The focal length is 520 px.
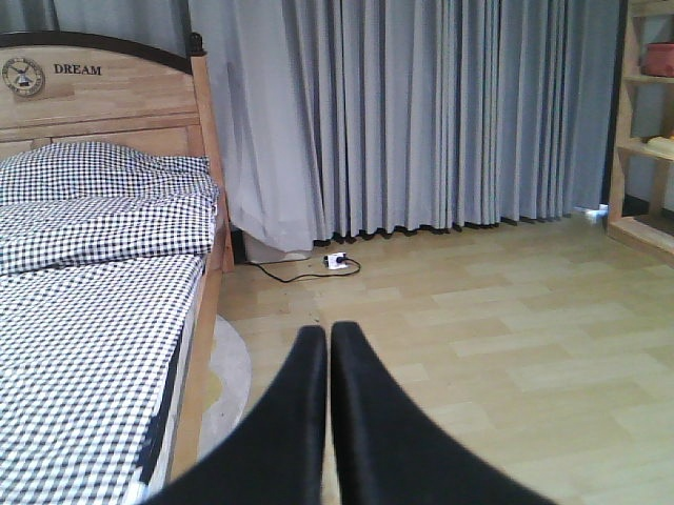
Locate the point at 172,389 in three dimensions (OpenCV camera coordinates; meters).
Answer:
(-0.286, 0.296, 0.971)

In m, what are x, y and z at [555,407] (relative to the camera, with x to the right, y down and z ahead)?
(0.669, 0.520, 1.545)

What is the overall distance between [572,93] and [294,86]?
4.961 feet

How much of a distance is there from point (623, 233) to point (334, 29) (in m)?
1.763

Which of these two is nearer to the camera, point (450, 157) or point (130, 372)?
point (130, 372)

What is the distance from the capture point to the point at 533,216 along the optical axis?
3.002 meters

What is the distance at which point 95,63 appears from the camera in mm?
2238

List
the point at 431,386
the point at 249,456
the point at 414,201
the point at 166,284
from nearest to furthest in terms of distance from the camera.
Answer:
the point at 249,456
the point at 166,284
the point at 431,386
the point at 414,201

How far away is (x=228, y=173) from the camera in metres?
2.543

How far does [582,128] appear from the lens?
114.73 inches

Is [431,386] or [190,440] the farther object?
[431,386]

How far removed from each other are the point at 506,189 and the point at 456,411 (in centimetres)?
171.8

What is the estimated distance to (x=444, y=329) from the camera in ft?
6.493

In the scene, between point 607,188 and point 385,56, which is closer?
point 385,56

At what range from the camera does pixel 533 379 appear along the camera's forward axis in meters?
1.672

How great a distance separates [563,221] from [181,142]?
7.029 ft

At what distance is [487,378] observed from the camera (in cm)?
169.2

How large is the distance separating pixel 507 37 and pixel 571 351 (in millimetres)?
1664

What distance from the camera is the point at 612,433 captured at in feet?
4.699

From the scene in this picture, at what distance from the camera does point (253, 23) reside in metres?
2.372

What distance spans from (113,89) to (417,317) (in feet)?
5.304

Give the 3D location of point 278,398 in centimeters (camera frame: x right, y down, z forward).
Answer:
(-0.8, 2.7, 8.5)

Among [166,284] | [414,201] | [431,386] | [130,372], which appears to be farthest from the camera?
[414,201]
